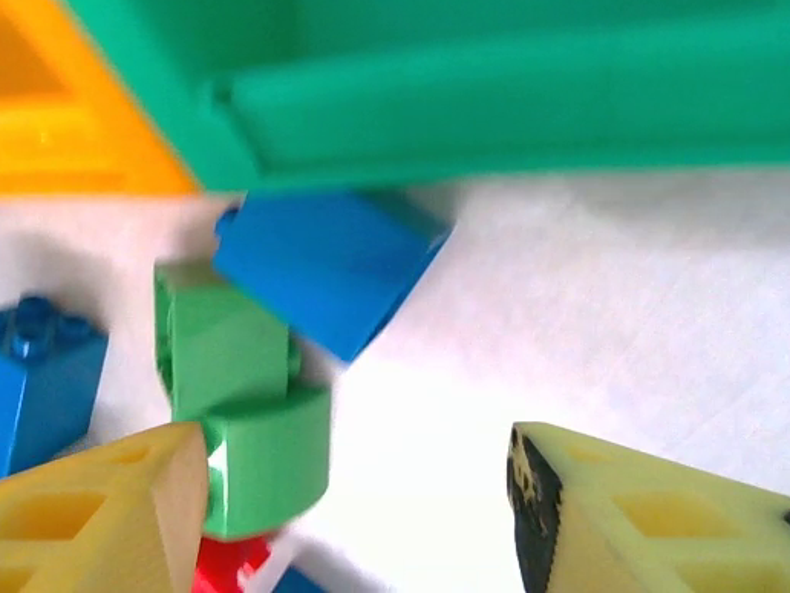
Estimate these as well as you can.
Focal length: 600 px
If the blue brick at pixel (19, 377) were nudged slightly to the left from the camera's view, would the blue brick at pixel (19, 377) and the small green lego at pixel (267, 446) end up further apart or closer together?
=> Further apart.
Panning a tight window horizontally from the blue brick at pixel (19, 377) toward the small green lego at pixel (267, 446): is that a pan to the left or right?
=> Right.
For someone looking through this camera's viewfinder, is the orange-yellow bin at pixel (63, 129) on their left or right?
=> Left.
